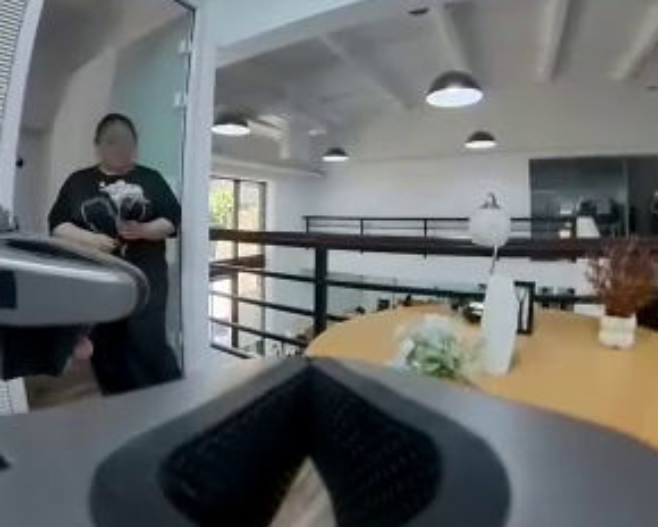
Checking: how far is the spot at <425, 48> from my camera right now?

I'd estimate 395.4 centimetres.

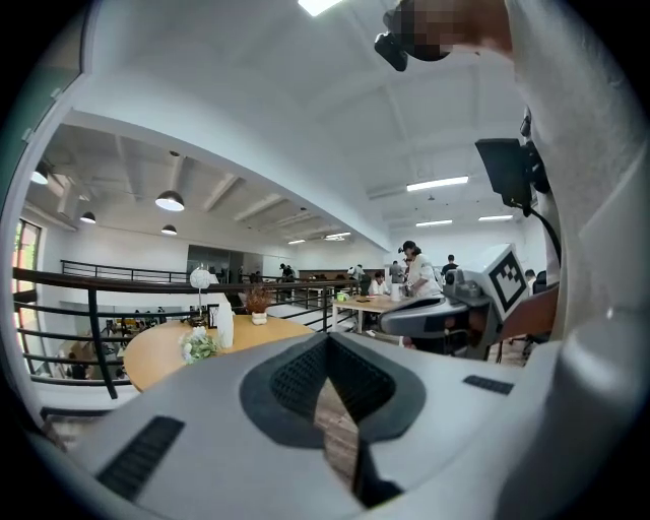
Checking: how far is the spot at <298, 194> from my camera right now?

I'd estimate 183.2 centimetres.

